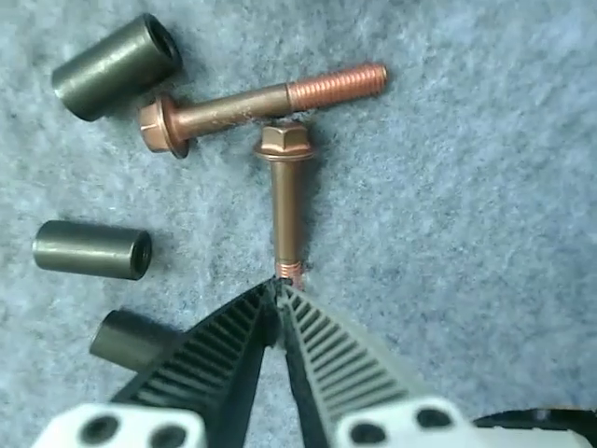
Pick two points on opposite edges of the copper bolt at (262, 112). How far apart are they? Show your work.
Real span ≈ 6.5 cm
Opposite edges: (141, 131), (355, 98)
Span in pixels = √((355 − 141)² + (131 − 98)²) = 217 px
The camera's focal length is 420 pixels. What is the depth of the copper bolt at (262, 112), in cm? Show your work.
Depth = focal length × real span ÷ span in pixels = 420 × 6.5 ÷ 217 = 12.6 cm
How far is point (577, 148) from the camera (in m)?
0.132
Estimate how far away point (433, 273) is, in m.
0.151
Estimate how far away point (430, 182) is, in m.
0.139
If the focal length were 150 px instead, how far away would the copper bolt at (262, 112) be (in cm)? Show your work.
Depth = focal length × real span ÷ span in pixels = 150 × 6.5 ÷ 217 = 4.5 cm
